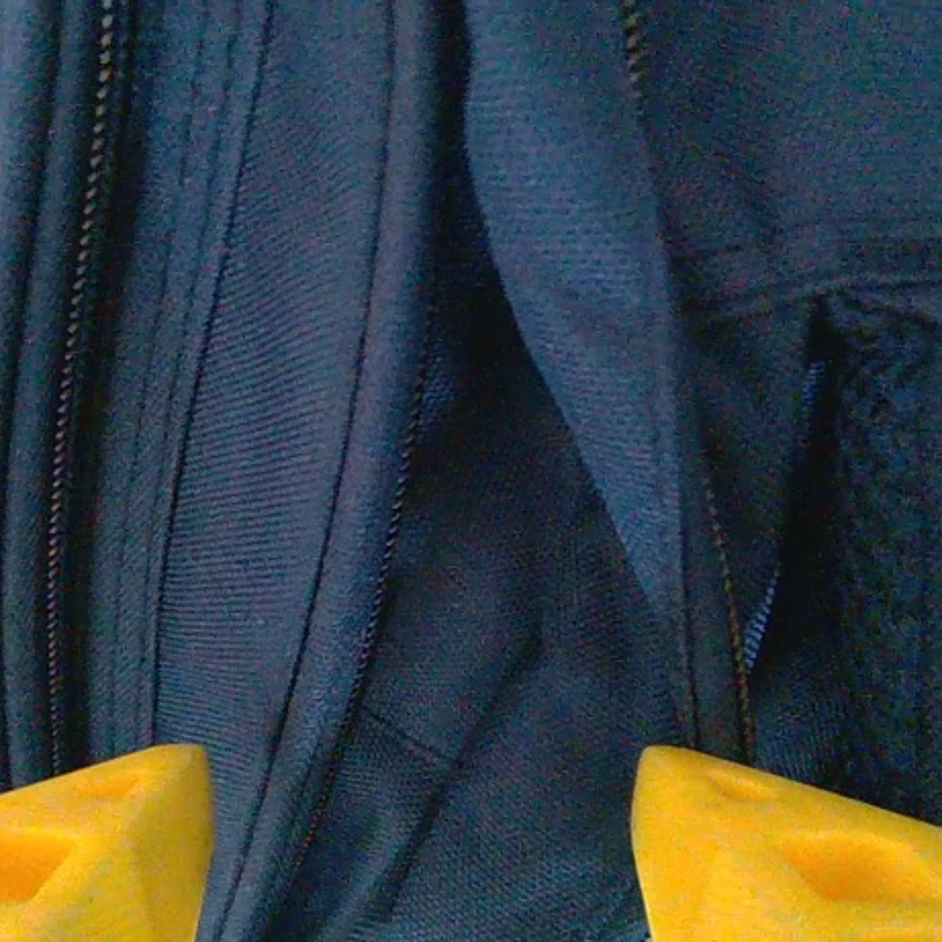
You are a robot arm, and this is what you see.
Q1. To bring the dark zipper at (58, 546) into line with the stationary gripper, toward which side of the picture should it be moved?
A1. right

Q2. gripper close to the bag at (158, 428): should it move right or left to line up?
A2. left

